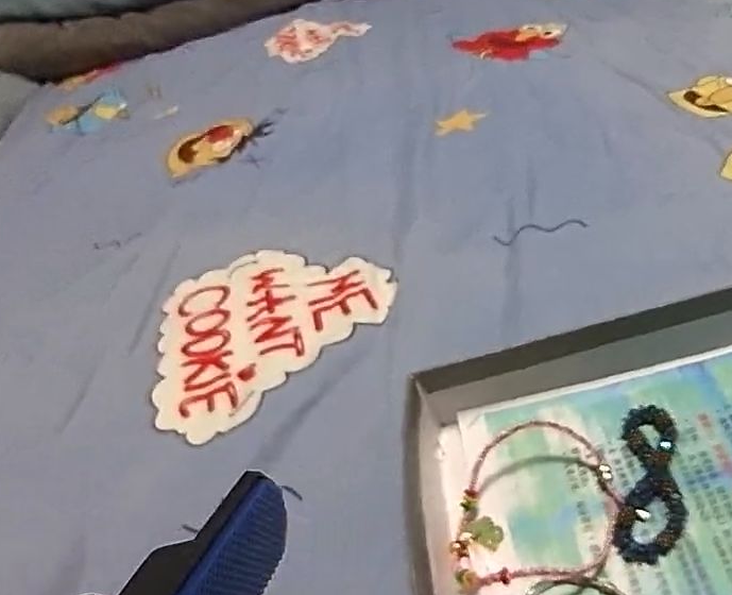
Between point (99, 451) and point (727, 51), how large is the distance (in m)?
0.648

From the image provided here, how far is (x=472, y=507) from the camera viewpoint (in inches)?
10.00

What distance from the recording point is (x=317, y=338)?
36.6cm

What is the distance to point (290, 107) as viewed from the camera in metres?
0.659

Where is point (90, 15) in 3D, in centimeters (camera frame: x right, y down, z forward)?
(-51.2, -47.7, 100.8)

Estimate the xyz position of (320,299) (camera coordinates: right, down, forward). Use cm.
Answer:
(-2.8, 0.1, 39.6)

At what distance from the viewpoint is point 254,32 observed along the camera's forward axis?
92.5cm

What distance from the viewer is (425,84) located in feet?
2.071

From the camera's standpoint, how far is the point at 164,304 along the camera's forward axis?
0.428 meters

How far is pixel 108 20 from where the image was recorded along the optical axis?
1005 mm

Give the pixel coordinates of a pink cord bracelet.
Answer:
(537,508)

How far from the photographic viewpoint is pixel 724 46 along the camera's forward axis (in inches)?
22.40

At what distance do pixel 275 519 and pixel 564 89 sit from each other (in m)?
0.526

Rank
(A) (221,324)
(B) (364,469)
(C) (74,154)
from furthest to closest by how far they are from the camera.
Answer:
1. (C) (74,154)
2. (A) (221,324)
3. (B) (364,469)

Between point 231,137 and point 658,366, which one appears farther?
point 231,137

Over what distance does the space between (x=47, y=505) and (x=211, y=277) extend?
19.0 centimetres

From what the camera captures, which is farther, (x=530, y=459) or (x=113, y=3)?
(x=113, y=3)

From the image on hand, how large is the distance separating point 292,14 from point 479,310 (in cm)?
80.2
